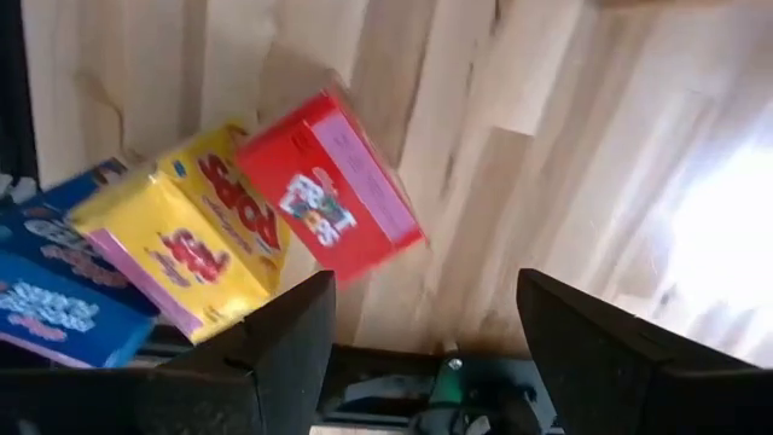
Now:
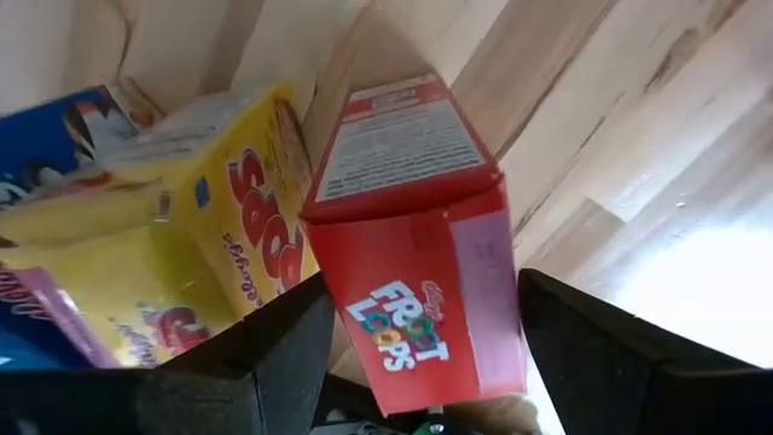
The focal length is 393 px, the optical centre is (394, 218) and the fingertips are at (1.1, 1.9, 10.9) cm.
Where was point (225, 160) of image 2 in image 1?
[194, 155]
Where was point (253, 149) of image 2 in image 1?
[215, 154]
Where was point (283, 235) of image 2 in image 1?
[254, 207]
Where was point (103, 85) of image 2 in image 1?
[113, 157]
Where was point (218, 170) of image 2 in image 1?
[189, 160]
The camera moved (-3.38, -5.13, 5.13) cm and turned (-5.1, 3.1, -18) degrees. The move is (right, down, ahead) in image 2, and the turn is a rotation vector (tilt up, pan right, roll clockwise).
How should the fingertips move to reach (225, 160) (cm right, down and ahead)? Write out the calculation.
Same point in image 1: (194, 155)
Lens distortion: small
Without the rotation = (194, 155) rotated by (5.1, -3.1, 18) degrees = (198, 51)
Parallax in y = 51 - 160 = -109 px
Pixels from centre = 51 - 218 = -167 px
Depth = (focal length * move down - pixels from centre * move ahead) / parallax = (393 * (-5.13) - (-167) * 5.13) / (-109) = (-2016.09 - (-856.71)) / (-109) = -1159.38 / (-109) = 10.6 cm
Right of the camera = (x - centre x) * depth / focal length = (225 - 394) * 10.6 / 393 = -4.6 cm
Down from the camera = (y - centre y) * depth / focal length = (160 - 218) * 10.6 / 393 = -1.6 cm
Offset = (right, down, depth) - fingertips = (-4.6, -1.6, 10.6) - (1.1, 1.9, 10.9) = (-5.7, -3.5, -0.3) cm
Would closing now pinch that exact spot? no
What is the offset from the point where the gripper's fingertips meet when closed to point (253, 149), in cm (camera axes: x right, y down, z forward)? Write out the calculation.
Same point in image 1: (215, 154)
Lens distortion: small
Without the rotation = (215, 154) rotated by (5.1, -3.1, 18) degrees = (220, 57)
Parallax in y = 57 - 149 = -92 px
Pixels from centre = 57 - 218 = -161 px
Depth = (focal length * move down - pixels from centre * move ahead) / parallax = (393 * (-5.13) - (-161) * 5.13) / (-92) = (-2016.09 - (-825.93)) / (-92) = -1190.16 / (-92) = 12.9 cm
Right of the camera = (x - centre x) * depth / focal length = (253 - 394) * 12.9 / 393 = -4.6 cm
Down from the camera = (y - centre y) * depth / focal length = (149 - 218) * 12.9 / 393 = -2.3 cm
Offset = (right, down, depth) - fingertips = (-4.6, -2.3, 12.9) - (1.1, 1.9, 10.9) = (-5.7, -4.2, 2.0) cm
Would closing now pinch that exact spot? no
